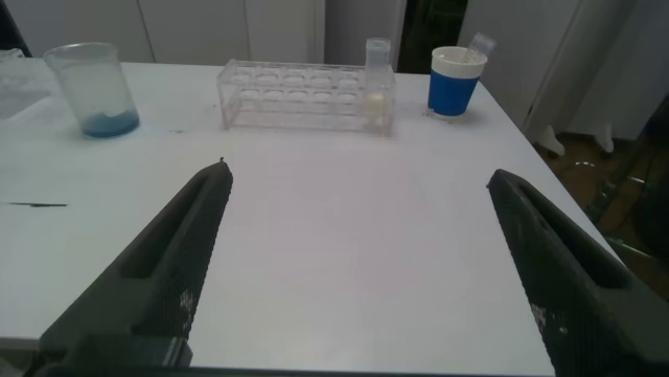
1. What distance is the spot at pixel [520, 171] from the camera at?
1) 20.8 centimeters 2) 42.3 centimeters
2
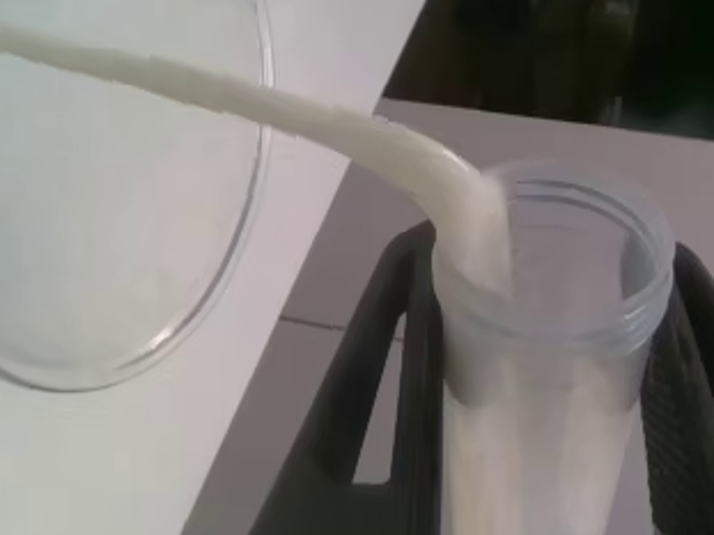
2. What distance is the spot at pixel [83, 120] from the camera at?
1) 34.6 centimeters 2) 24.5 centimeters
2
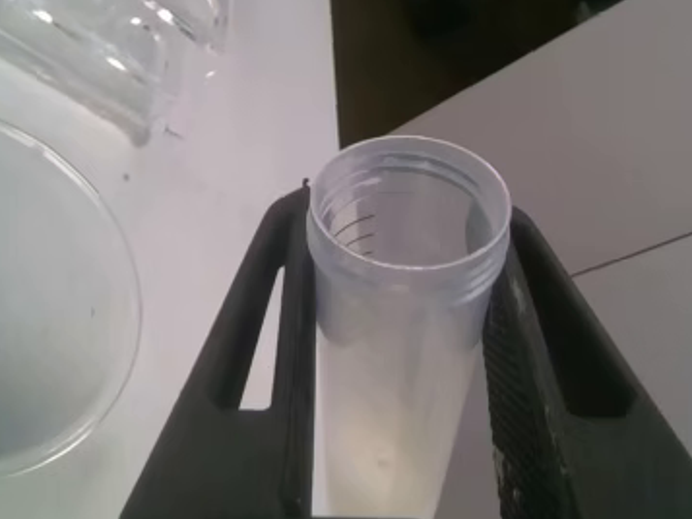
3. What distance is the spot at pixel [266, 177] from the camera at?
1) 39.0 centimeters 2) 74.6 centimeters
1
